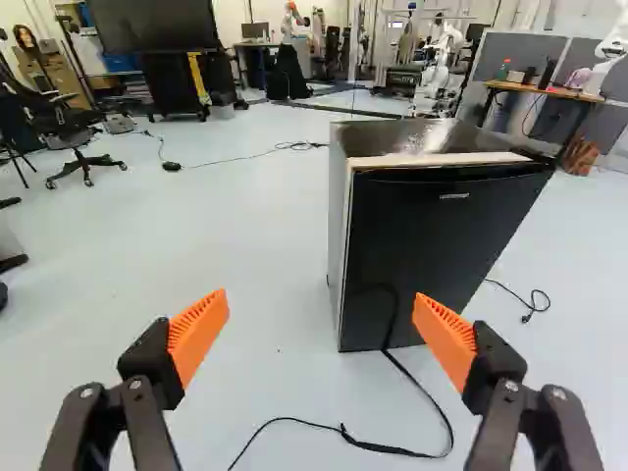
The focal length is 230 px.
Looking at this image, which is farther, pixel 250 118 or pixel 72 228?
pixel 250 118

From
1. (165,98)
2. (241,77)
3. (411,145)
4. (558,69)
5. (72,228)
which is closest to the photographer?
(411,145)

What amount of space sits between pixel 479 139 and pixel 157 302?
4.791 ft

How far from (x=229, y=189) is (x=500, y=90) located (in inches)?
124.32

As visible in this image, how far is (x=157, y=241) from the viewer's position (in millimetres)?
1508

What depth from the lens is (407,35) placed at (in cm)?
508.8

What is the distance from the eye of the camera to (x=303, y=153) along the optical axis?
107.87 inches

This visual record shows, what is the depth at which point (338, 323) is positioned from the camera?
0.904 m

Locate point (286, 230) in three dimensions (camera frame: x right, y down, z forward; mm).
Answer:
(-257, -109, 1612)

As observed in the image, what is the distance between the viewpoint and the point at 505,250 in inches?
58.92

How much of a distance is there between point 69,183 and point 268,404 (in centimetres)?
281.5

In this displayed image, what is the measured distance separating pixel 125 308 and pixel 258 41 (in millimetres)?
5724

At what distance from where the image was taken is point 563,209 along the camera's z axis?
1.901m

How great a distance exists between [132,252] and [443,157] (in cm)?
171.4

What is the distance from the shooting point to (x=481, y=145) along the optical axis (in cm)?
60.0

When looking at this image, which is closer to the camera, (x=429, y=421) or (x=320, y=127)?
(x=429, y=421)

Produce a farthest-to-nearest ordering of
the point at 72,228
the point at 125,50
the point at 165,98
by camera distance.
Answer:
the point at 165,98 → the point at 125,50 → the point at 72,228

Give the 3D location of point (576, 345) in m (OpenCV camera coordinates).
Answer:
(1.133, 0.446, 1.013)

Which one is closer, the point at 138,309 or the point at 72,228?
the point at 138,309

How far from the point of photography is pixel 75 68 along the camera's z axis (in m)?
3.319

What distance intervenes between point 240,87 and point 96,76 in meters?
2.720

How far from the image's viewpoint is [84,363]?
0.908m

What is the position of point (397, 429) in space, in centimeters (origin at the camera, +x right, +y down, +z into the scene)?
(25.0, 61.6, 78.2)
